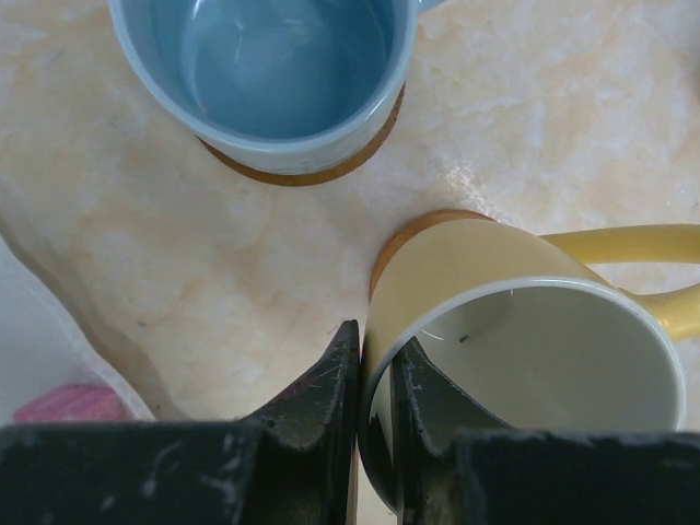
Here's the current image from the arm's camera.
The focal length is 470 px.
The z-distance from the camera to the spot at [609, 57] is 0.24 m.
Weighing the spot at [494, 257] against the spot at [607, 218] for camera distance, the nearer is the spot at [494, 257].
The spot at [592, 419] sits 0.13 m from the camera.
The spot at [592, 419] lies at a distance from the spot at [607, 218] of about 0.16 m.
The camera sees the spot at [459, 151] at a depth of 0.25 m.
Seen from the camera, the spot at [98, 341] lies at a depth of 0.26 m.
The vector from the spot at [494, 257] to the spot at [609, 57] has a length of 0.20 m.
